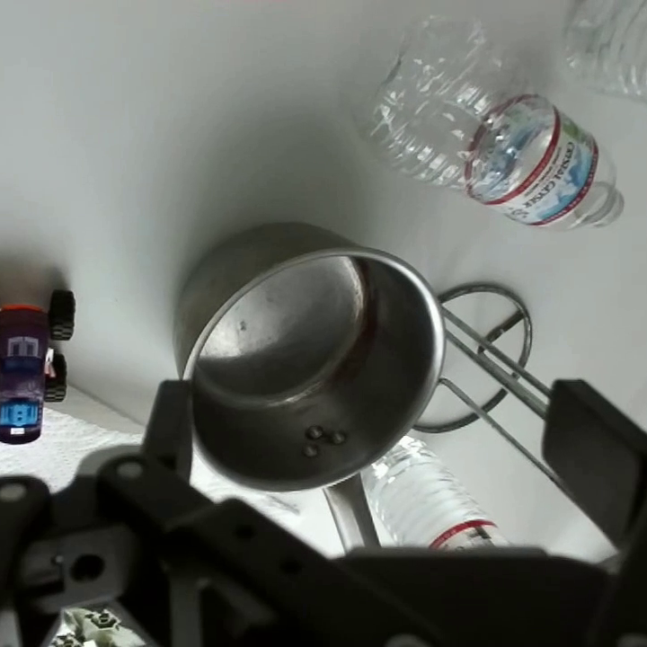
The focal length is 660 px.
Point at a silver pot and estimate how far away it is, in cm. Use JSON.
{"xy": [309, 322], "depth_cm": 42.9}
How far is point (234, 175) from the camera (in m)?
0.373
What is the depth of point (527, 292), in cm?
48.4
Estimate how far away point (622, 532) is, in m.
0.127
